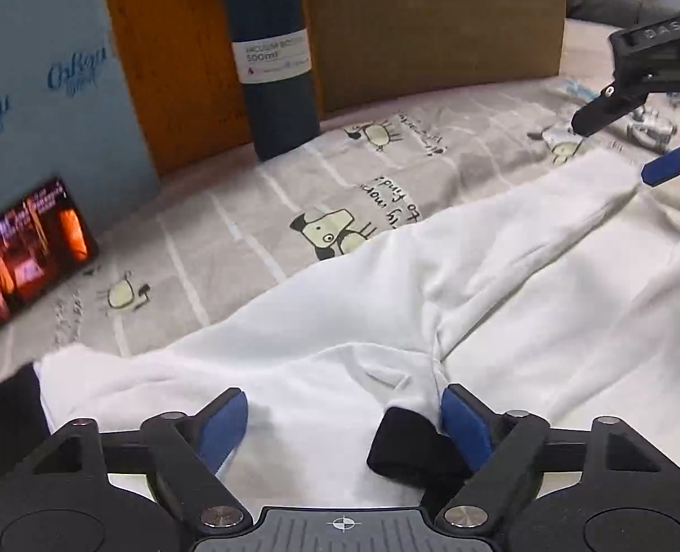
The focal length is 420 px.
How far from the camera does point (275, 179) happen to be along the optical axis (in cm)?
32.3

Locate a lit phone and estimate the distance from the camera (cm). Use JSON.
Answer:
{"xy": [4, 267], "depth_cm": 24.3}

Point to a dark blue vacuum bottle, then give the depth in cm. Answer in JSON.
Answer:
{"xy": [272, 38], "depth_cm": 30.0}

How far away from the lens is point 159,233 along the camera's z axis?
11.47 inches

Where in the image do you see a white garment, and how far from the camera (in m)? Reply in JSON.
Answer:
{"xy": [456, 311], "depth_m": 0.186}

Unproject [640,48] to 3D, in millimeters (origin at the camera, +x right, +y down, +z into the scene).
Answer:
(145, -113, 140)

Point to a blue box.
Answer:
(4, 72)

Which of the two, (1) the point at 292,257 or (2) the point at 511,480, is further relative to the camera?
(1) the point at 292,257

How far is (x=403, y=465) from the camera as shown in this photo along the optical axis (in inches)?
4.90

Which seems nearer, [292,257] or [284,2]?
[292,257]

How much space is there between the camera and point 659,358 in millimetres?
144

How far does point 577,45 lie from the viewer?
54.0 centimetres

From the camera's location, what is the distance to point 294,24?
304 mm

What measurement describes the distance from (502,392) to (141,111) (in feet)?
1.272

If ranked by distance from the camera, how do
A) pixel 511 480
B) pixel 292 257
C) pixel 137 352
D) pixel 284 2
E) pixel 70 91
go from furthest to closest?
pixel 284 2
pixel 70 91
pixel 292 257
pixel 137 352
pixel 511 480

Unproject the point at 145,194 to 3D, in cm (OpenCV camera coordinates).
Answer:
(-17.7, -7.5, 34.5)

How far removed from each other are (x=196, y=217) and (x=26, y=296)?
15.2cm

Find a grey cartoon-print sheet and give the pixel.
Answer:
(244,222)

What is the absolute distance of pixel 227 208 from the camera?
30.2cm

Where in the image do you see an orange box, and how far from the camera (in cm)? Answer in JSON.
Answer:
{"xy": [160, 55], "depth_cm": 33.0}

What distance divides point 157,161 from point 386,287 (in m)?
0.306

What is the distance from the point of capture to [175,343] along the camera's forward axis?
0.615 ft

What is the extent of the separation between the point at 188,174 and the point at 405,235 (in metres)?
0.247
